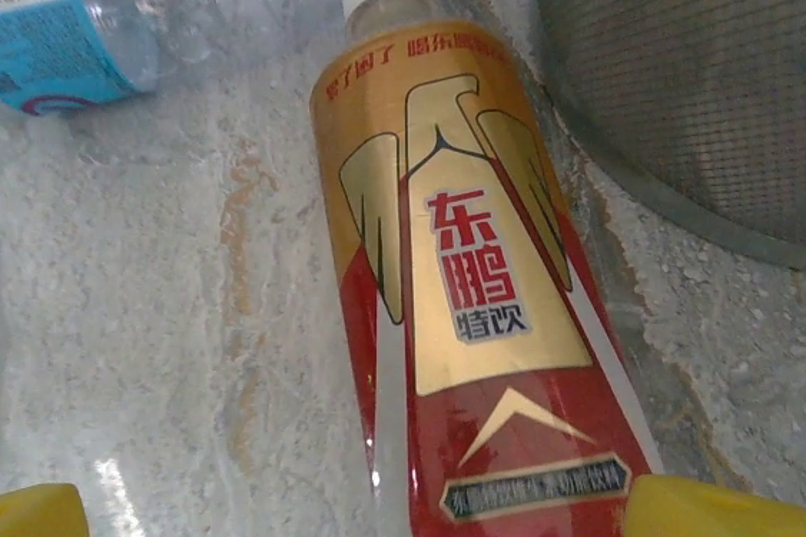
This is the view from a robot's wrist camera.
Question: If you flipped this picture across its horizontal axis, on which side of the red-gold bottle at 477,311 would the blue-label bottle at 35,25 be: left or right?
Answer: left

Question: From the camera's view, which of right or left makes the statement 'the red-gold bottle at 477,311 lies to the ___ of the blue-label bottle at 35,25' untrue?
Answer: left

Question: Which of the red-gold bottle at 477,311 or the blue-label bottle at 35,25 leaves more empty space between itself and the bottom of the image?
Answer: the blue-label bottle

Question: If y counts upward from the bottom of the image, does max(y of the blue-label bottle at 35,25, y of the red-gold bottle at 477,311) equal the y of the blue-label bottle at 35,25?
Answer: yes

